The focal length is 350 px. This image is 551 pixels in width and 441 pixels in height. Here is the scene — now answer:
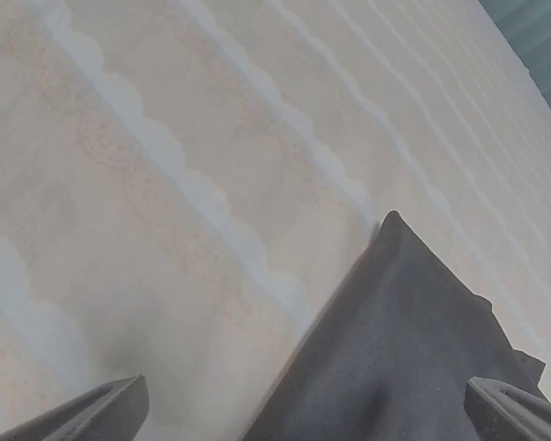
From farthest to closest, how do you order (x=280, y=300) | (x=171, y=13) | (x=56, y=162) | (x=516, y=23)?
1. (x=516, y=23)
2. (x=171, y=13)
3. (x=280, y=300)
4. (x=56, y=162)

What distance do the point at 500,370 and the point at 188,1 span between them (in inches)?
11.47

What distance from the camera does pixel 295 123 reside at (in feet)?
0.622

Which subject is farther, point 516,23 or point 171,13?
point 516,23

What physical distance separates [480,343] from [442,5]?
1.960ft

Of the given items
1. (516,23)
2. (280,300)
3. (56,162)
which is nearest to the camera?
(56,162)

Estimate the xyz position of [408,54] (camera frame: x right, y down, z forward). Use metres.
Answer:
(0.133, -0.170, 0.319)

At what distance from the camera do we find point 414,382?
5.56 inches

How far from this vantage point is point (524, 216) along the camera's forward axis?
0.353 meters

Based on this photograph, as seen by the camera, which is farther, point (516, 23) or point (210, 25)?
point (516, 23)

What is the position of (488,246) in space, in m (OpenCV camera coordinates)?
(0.184, 0.023, 0.269)

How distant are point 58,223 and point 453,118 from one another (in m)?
0.352

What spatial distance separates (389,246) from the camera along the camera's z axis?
0.607ft

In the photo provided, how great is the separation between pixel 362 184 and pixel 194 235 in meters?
0.110

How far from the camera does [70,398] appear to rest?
92 mm

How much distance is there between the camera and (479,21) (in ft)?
2.338

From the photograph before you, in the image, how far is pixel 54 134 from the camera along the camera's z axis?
11.8 centimetres

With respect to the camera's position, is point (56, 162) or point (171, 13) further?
point (171, 13)

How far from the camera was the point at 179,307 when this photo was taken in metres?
0.122

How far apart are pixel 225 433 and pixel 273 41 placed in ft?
0.695

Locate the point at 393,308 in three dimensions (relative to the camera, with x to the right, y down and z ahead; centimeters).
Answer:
(5.8, 4.3, 16.3)

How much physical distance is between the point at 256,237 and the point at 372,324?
0.217ft

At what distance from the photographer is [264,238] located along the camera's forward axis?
15.3cm
